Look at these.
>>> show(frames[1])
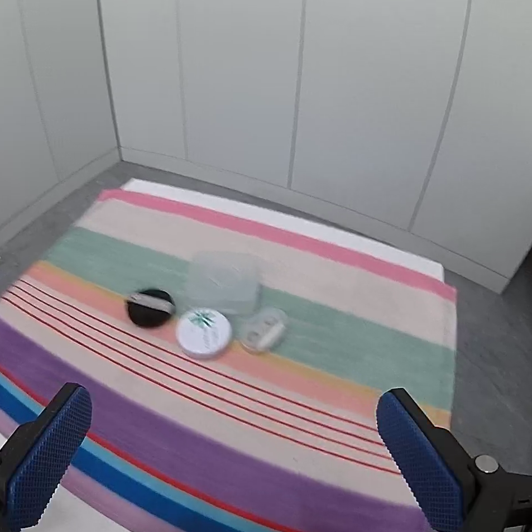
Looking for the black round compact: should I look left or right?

left

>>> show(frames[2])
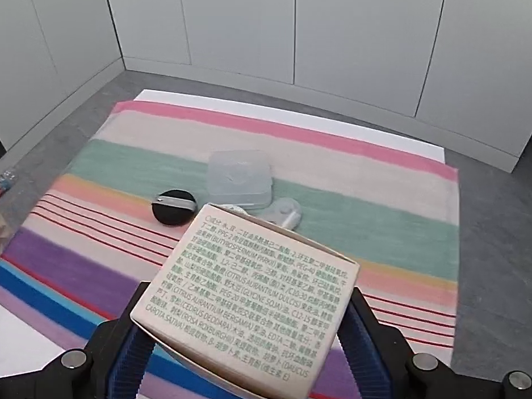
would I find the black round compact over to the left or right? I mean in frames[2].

left

